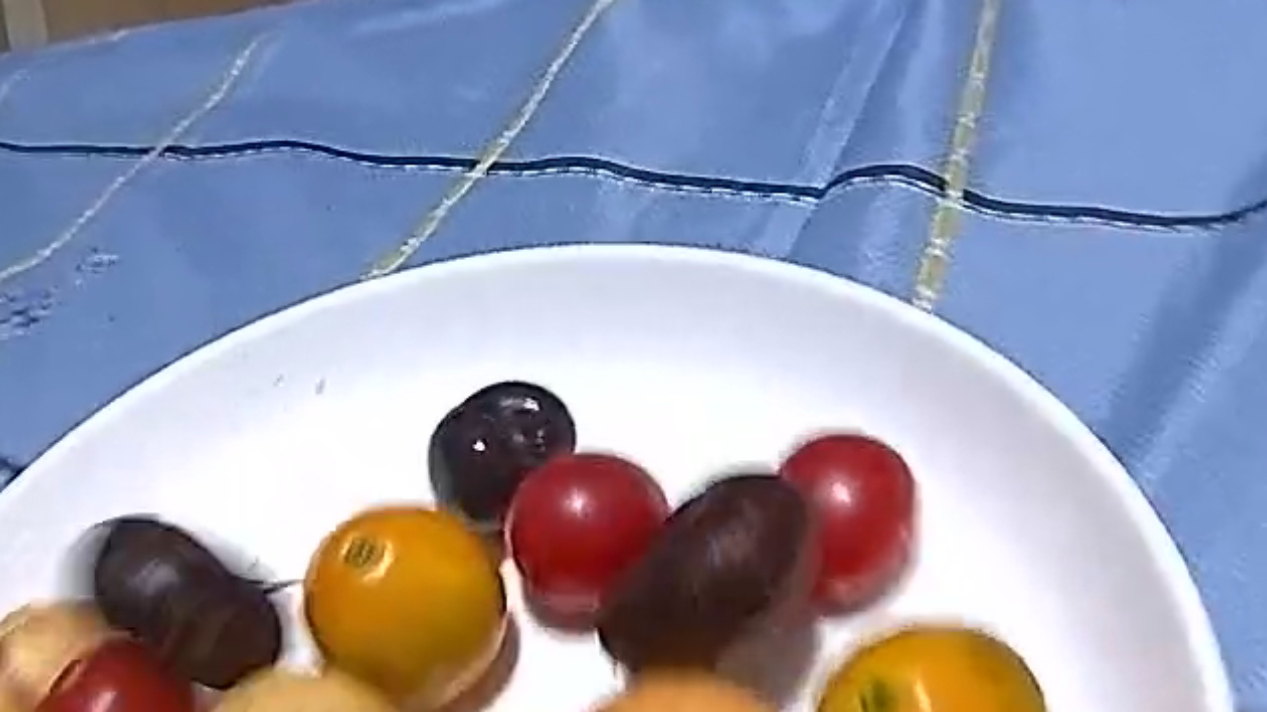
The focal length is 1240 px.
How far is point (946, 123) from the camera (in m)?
0.34
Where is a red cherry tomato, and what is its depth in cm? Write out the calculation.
Pixel: (861, 481)
Opposite edges: (836, 434), (877, 593)
Span in pixels = sqrt((877 - 836)**2 + (593 - 434)**2) = 164 px
Real span ~ 3.0 cm
Depth = focal length * real span / span in pixels = 1240 * 3.0 / 164 = 22.7 cm
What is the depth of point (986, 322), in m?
0.29
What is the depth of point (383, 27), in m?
0.48
